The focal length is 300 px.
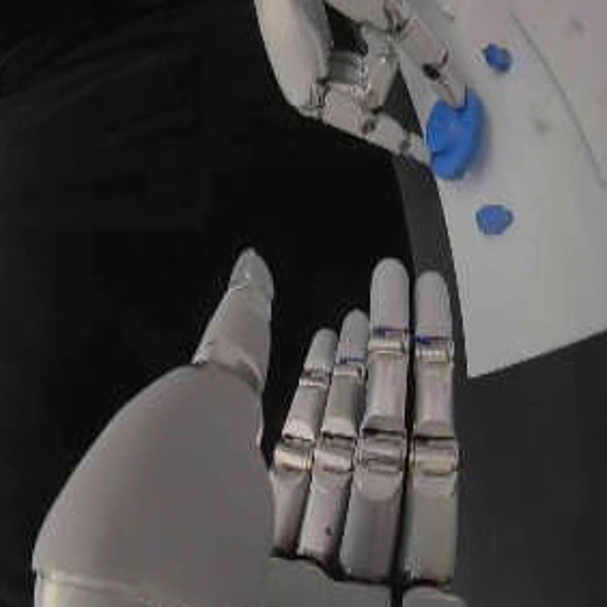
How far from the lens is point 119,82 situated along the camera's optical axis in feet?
3.441

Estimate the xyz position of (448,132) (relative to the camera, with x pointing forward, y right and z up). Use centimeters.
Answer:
(24.4, 13.1, 12.4)

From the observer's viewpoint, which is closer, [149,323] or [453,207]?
[453,207]

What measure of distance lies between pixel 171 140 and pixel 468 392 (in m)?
0.981

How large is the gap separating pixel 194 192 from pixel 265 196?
0.665 feet

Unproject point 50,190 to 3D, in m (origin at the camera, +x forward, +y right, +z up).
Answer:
(0.861, -0.926, 0.415)

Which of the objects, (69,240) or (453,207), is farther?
(69,240)

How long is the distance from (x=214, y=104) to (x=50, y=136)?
0.805m

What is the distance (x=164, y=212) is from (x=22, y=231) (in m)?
0.650

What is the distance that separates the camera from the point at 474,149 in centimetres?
22.5

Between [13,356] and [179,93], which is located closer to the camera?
[13,356]

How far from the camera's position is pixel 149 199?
808 millimetres

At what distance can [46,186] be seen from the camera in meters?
0.871

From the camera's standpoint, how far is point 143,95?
39.03 inches

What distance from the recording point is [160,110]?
944 millimetres

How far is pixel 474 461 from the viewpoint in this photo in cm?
23.8

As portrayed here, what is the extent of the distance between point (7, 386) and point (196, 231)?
2.405 ft

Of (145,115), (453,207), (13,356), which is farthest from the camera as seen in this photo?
(145,115)

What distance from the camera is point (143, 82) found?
1.025 m

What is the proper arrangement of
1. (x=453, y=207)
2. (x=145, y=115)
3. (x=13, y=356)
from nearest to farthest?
(x=453, y=207), (x=13, y=356), (x=145, y=115)

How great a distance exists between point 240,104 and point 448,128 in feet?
2.774

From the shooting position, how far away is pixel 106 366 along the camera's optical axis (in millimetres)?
643

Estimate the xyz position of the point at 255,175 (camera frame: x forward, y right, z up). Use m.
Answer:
(0.811, -0.123, 0.288)
